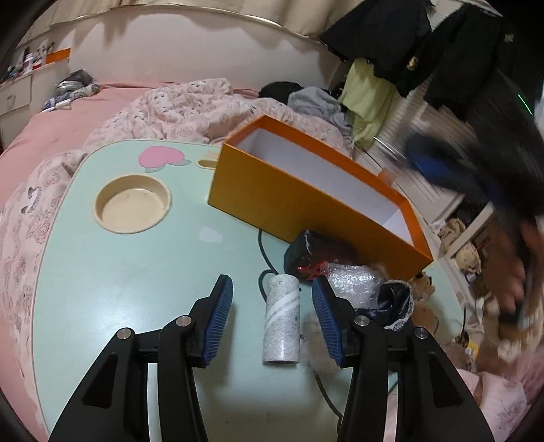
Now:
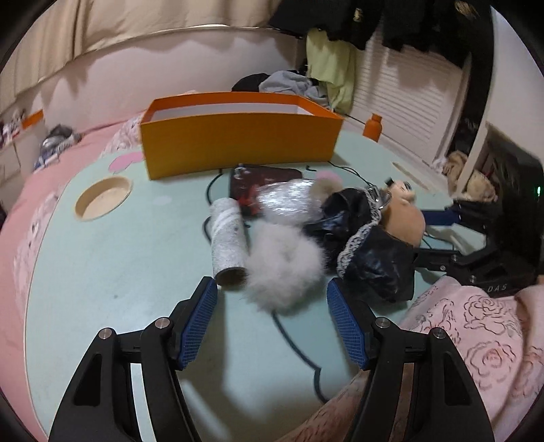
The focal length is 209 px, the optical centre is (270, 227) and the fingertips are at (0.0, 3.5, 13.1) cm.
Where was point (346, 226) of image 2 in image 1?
[387, 318]
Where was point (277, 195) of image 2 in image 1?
[348, 279]
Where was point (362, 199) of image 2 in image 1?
[406, 299]
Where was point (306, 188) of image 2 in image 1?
[374, 282]
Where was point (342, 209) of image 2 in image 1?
[387, 300]
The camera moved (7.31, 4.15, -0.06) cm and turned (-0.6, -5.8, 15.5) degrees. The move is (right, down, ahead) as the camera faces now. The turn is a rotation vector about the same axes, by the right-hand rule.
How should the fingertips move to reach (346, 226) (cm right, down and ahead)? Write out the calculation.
Same point in image 1: (387, 318)
Lens distortion: too large to triangulate
Depth by eye: about 12.1 cm
Right of the camera: about 4.6 cm
Down from the camera: about -0.1 cm
Offset = (right, down, depth) - fingertips = (4.6, -0.1, 12.1) - (0.0, 3.5, 13.1) = (4.6, -3.6, -1.0) cm
Between the fingers? no
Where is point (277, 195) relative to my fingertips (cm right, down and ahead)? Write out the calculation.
Same point in image 1: (348, 279)
Lens distortion: small
Without the rotation = (348, 279) rotated by (0.6, 5.8, -15.5) degrees = (384, 252)
Disparity in x = 384 - 277 = 107 px
Pixels from centre = 384 - 270 = 114 px
Depth = (focal length * move right - pixels from centre * move ahead) / disparity = (209 * 7.31 - 114 * (-0.06)) / 107 = (1527.79 - (-6.84)) / 107 = 1534.63 / 107 = 14.3 cm
Right of the camera = (x - centre x) * depth / focal length = (277 - 270) * 14.3 / 209 = 0.5 cm
Down from the camera = (y - centre y) * depth / focal length = (195 - 227) * 14.3 / 209 = -2.2 cm
Offset = (right, down, depth) - fingertips = (0.5, -2.2, 14.3) - (0.0, 3.5, 13.1) = (0.5, -5.7, 1.2) cm
Between the fingers? no
